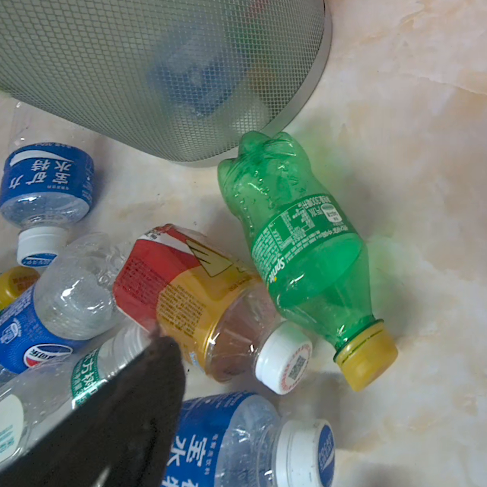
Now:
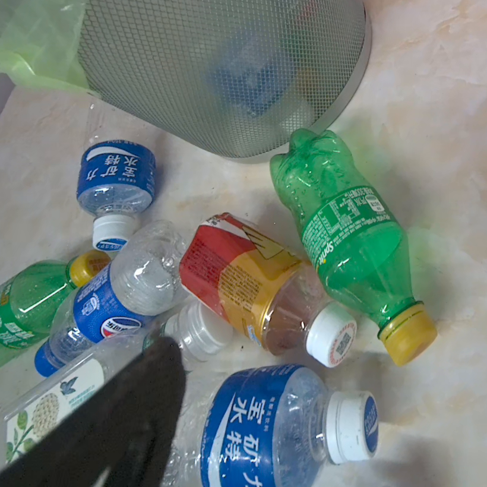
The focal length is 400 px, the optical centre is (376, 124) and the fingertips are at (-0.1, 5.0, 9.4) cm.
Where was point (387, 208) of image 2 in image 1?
[345, 217]
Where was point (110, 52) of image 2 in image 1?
[16, 46]
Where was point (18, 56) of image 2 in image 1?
out of view
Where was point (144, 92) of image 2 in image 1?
[65, 92]
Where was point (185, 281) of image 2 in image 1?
[120, 303]
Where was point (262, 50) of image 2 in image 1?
[207, 45]
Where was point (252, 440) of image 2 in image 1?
[190, 486]
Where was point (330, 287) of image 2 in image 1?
[282, 307]
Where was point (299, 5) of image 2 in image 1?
out of view
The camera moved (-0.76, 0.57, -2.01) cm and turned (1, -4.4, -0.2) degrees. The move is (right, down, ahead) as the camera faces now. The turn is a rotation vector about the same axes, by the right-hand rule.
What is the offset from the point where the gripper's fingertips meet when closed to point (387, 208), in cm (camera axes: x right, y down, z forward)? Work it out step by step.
Same point in image 1: (345, 217)
Lens distortion: small
Without the rotation = (345, 217) rotated by (-1, 4.4, 0.2) degrees = (375, 224)
Disparity in y = 224 - 208 = 16 px
Pixels from centre = 224 - 124 = 100 px
Depth = (focal length * move down - pixels from centre * move ahead) / disparity = (400 * 0.57 - 100 * (-2.01)) / 16 = (228 - (-201)) / 16 = 429 / 16 = 26.8 cm
Right of the camera ~ 0.8 cm
Down from the camera ~ 5.2 cm
Offset = (right, down, depth) - fingertips = (0.8, 5.2, 26.8) - (-0.1, 5.0, 9.4) = (0.9, 0.2, 17.4) cm
Between the fingers? no
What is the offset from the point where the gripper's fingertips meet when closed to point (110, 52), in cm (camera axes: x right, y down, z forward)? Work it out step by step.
Same point in image 1: (16, 46)
Lens distortion: small
Without the rotation = (16, 46) rotated by (-1, 4.4, 0.2) degrees = (69, 57)
Disparity in x = 69 - 110 = -41 px
Pixels from centre = 69 - 376 = -307 px
Depth = (focal length * move right - pixels from centre * move ahead) / disparity = (400 * (-0.76) - (-307) * (-2.01)) / (-41) = (-304 - 617.07) / (-41) = -921.07 / (-41) = 22.5 cm
Right of the camera ~ -15.0 cm
Down from the camera ~ -3.8 cm
Offset = (right, down, depth) - fingertips = (-15.0, -3.8, 22.5) - (-0.1, 5.0, 9.4) = (-14.9, -8.8, 13.1) cm
Between the fingers? no
